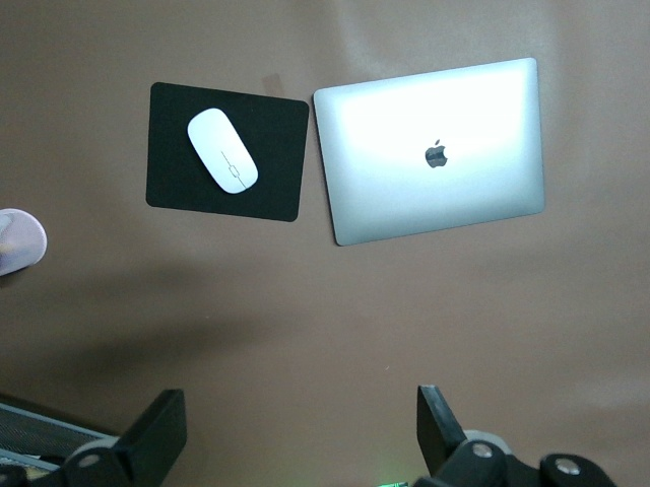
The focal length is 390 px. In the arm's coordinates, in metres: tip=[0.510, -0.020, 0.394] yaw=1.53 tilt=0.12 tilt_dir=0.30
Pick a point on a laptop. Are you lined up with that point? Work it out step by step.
Laptop: at (432, 151)
Going straight down, the gripper lands at: (309, 235)
Gap right in the picture ≈ 0.170 m
Gap up in the picture ≈ 0.112 m
Picture right, in the arm's axes = (cos(yaw), sin(yaw)) = (cos(1.53), sin(1.53)) = (0.041, 0.999)
Picture up, in the arm's axes = (-sin(yaw), cos(yaw)) = (-0.999, 0.041)
Move = gap right * picture right + gap up * picture up = 0.170 * (0.041, 0.999) + 0.112 * (-0.999, 0.041) = (-0.105, 0.174) m
Goal = tip + move = (0.510, -0.020) + (-0.105, 0.174) = (0.405, 0.154) m
Length of the move = sqrt((-0.105)^2 + 0.174^2) = 0.203 m
Lined up (within 0.02 m)? 0.203 >= 0.02, so no
